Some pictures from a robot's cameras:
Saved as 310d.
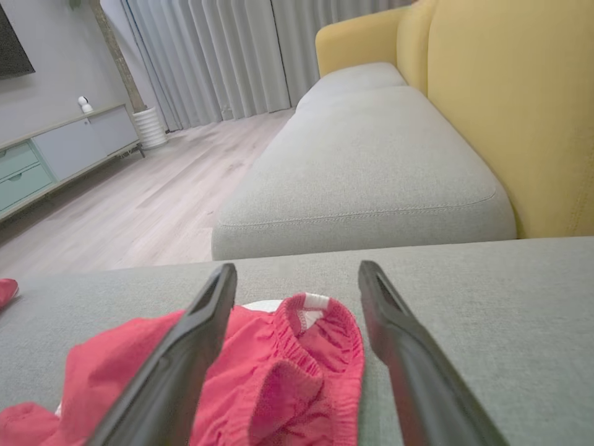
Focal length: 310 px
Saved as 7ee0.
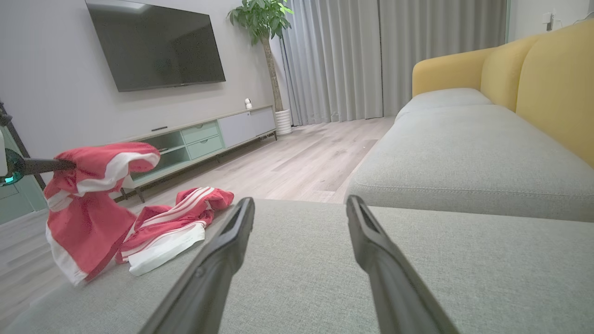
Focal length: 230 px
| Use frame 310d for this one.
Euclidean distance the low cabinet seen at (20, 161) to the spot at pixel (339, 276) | 2.41m |
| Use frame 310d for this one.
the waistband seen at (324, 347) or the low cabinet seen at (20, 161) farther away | the low cabinet |
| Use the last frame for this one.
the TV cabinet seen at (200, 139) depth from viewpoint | 2.26m |
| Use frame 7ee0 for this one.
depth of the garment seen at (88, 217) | 0.38m |
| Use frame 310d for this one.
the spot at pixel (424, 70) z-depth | 1.36m |
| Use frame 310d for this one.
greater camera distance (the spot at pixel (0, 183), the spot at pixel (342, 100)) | the spot at pixel (0, 183) |
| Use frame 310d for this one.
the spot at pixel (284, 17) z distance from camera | 3.24m |
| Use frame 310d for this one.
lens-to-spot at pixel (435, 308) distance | 0.26m |
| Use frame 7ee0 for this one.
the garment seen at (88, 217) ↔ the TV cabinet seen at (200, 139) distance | 2.03m |
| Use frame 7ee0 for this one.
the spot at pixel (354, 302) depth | 0.24m |
